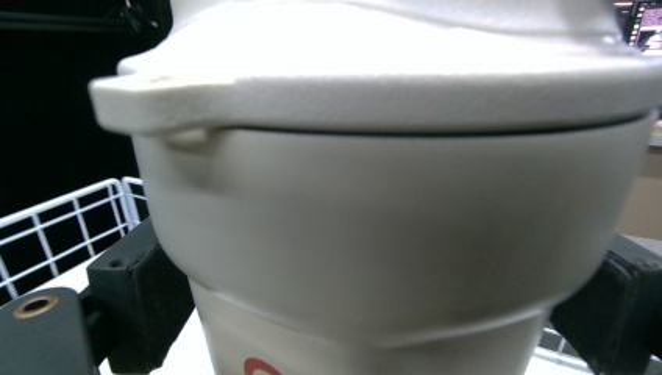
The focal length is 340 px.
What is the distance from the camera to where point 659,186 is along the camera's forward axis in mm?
1209
